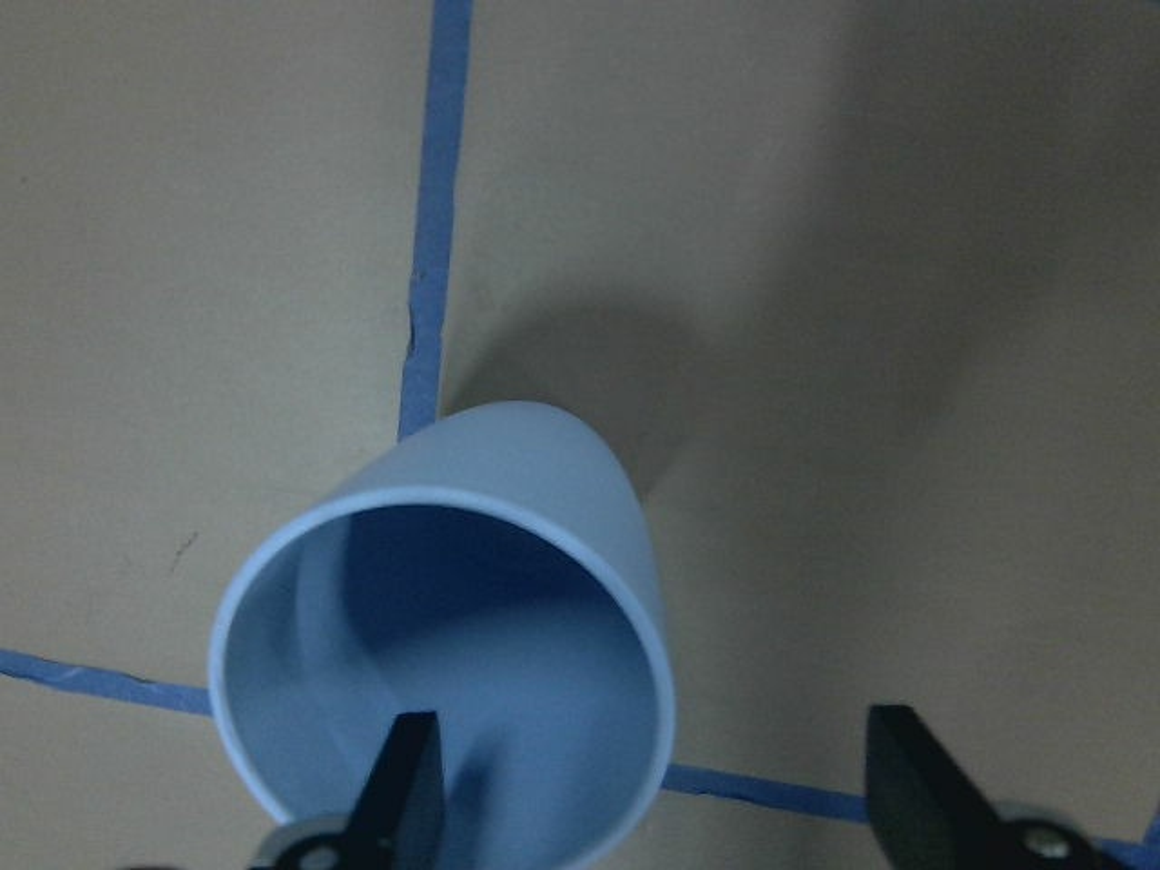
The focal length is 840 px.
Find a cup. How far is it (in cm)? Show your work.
Pixel: (528, 492)
Opposite edges: (212, 636), (664, 636)
Span in the image = 664 - 212 = 452 px
True span ≈ 7.6 cm
Distance = focal length × true span / span in the image = 840 × 7.6 / 452 = 14.1 cm
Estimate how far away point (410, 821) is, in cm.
12.3
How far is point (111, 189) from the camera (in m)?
0.224
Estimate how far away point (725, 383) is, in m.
0.227
